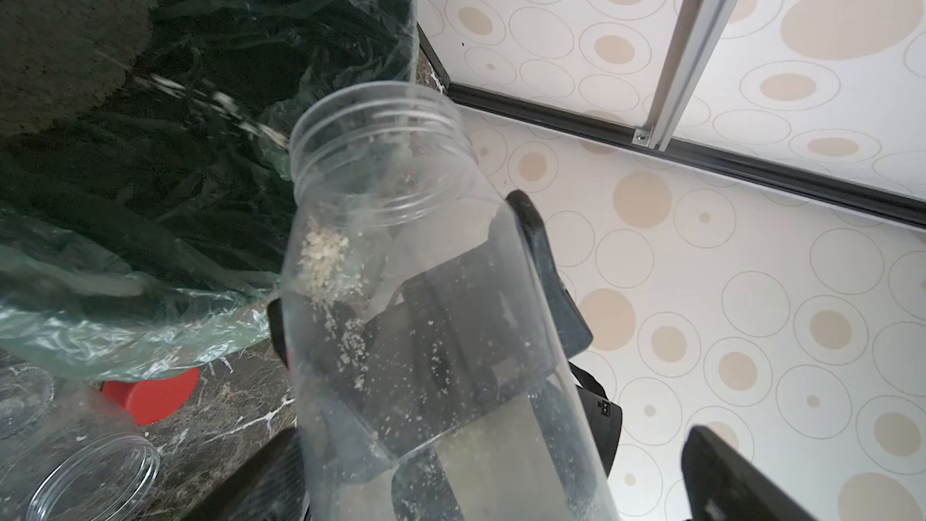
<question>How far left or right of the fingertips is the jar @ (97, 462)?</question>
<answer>left: 0.259 metres</answer>
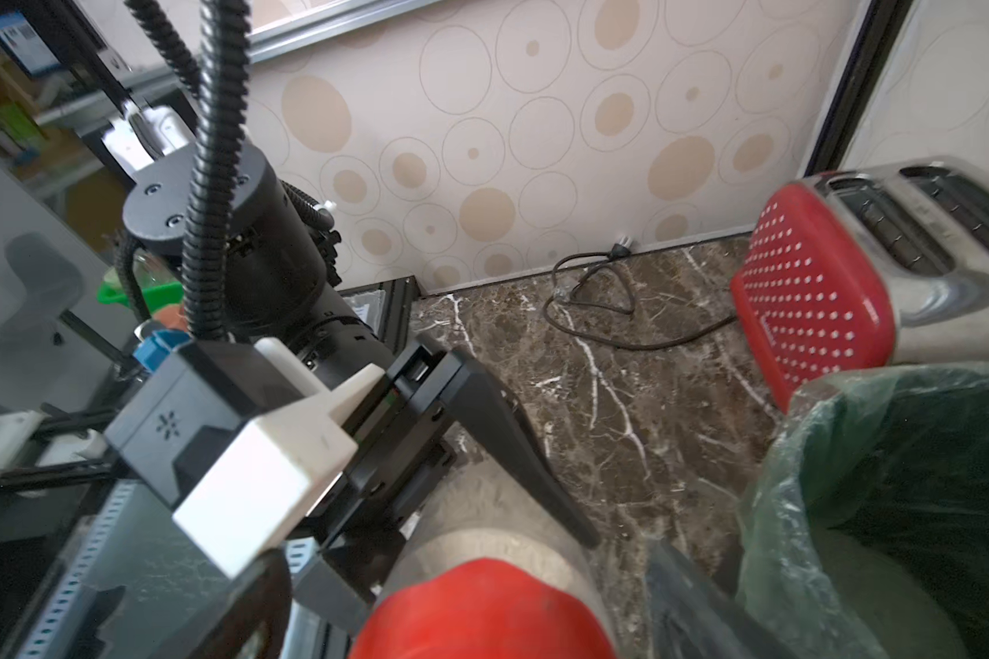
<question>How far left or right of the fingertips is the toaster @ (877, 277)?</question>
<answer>right: 0.357 metres</answer>
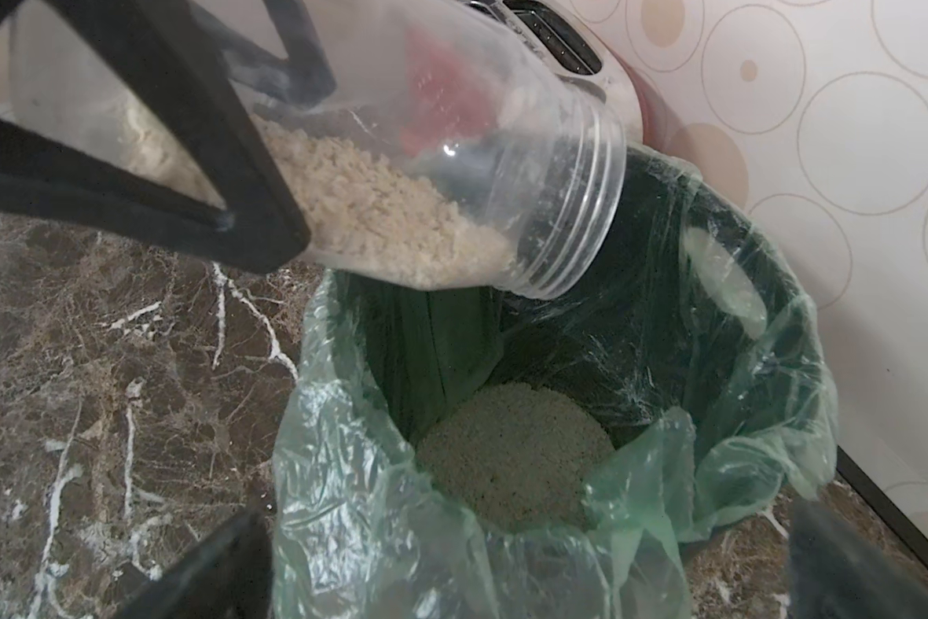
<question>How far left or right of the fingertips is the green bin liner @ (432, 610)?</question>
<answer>left: 0.025 metres</answer>
